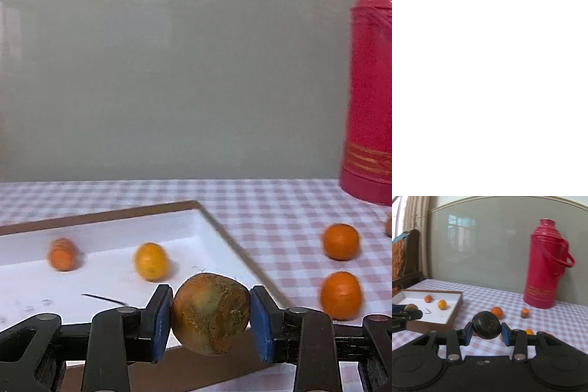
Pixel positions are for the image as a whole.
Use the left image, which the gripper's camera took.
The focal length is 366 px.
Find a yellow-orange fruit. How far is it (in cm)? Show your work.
Location: (150, 261)
Endpoints: (136, 270), (167, 254)
Apparent size = √((167 − 136)² + (270 − 254)²) = 35 px
Physical size ≈ 3.2 cm
Distance from the camera = focal length × physical size / apparent size = 366 × 3.2 / 35 = 33.5 cm
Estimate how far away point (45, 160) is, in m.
0.632
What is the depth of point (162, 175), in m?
0.642
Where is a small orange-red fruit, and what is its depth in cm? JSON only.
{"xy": [63, 254], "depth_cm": 33.9}
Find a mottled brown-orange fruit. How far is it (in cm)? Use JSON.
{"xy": [210, 313], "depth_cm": 13.1}
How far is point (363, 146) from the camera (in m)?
0.502
